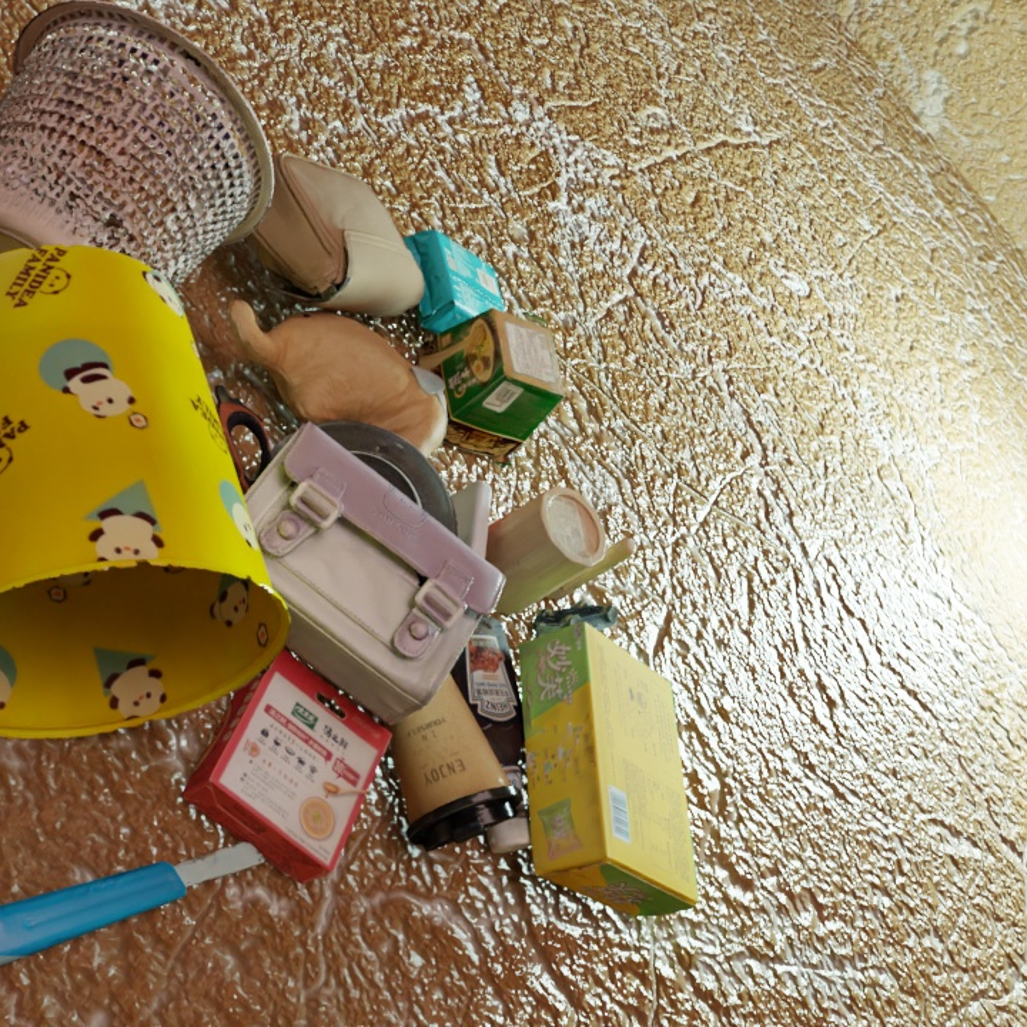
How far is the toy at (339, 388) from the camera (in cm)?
113.8
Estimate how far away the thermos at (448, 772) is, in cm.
101.5
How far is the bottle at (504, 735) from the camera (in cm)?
108.4
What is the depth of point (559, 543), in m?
1.143
